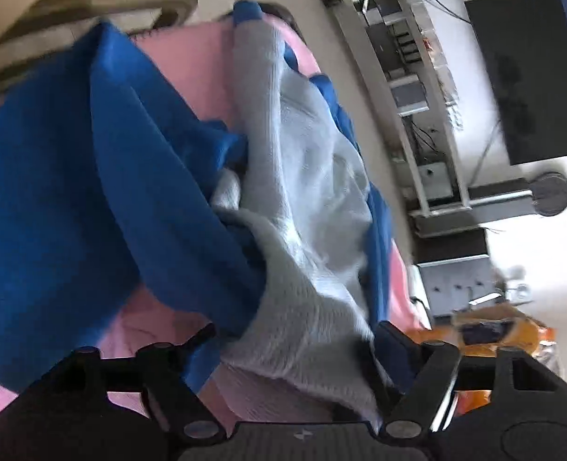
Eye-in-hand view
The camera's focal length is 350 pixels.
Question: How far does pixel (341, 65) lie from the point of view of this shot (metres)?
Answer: 1.84 meters.

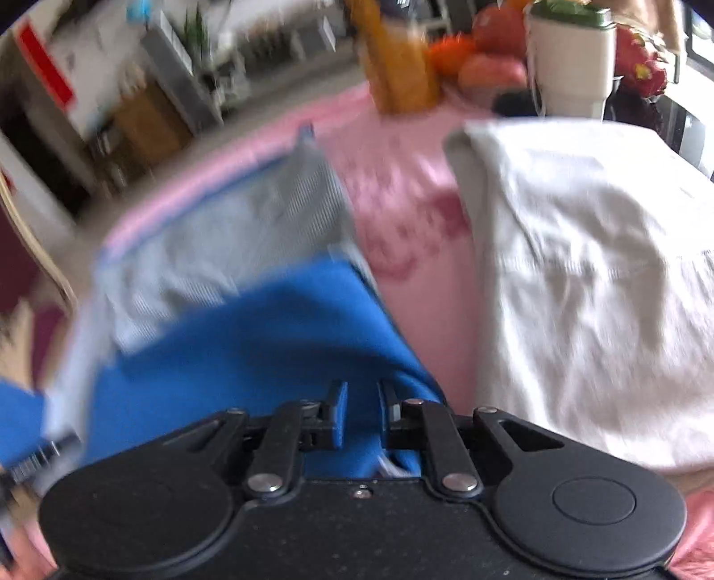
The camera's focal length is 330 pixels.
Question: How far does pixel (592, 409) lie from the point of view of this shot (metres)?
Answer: 0.12 meters.

